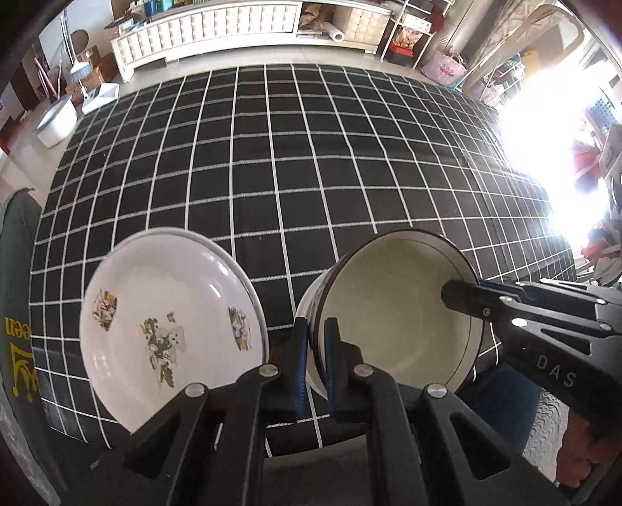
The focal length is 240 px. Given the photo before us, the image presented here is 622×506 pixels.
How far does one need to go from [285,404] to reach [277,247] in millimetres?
161

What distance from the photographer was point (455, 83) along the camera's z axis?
120.0cm

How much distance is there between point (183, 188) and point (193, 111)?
138 millimetres

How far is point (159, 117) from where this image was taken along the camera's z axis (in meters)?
0.24

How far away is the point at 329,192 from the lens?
238 mm

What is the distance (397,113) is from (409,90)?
11.6 cm

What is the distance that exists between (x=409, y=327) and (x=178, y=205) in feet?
0.75

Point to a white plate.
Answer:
(170, 323)

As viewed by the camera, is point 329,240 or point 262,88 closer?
point 329,240

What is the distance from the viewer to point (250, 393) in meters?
0.06

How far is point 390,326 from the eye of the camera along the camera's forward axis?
13.0 cm

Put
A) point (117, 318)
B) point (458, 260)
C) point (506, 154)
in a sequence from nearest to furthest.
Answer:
point (458, 260)
point (117, 318)
point (506, 154)

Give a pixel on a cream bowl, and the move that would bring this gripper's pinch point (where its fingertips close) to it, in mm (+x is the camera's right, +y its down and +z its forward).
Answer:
(396, 311), offset (48, -6, 0)

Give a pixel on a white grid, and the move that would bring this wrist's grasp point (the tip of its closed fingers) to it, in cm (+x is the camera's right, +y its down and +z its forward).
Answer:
[311, 155], offset (-0.4, -15.3, 11.9)

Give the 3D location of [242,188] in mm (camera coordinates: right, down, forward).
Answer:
(-73, -73, 223)

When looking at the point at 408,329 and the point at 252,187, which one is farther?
the point at 252,187

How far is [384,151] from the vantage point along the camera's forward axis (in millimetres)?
274

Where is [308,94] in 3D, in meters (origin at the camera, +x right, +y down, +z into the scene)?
(-0.009, -0.245, 0.289)

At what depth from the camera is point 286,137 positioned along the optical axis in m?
0.25

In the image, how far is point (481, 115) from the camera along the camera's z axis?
0.40 metres
